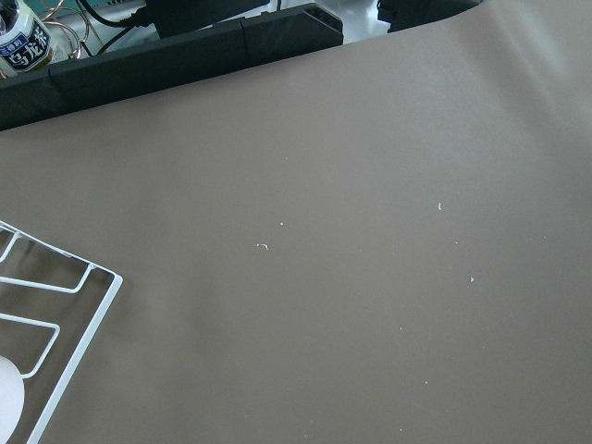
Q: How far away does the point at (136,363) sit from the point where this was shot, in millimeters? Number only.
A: 352
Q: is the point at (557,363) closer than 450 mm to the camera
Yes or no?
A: yes
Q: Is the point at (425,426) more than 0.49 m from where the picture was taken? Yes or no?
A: no
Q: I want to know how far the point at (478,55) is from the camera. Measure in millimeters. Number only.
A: 454
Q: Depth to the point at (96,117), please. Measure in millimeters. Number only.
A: 431
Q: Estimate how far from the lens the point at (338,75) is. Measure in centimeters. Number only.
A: 45
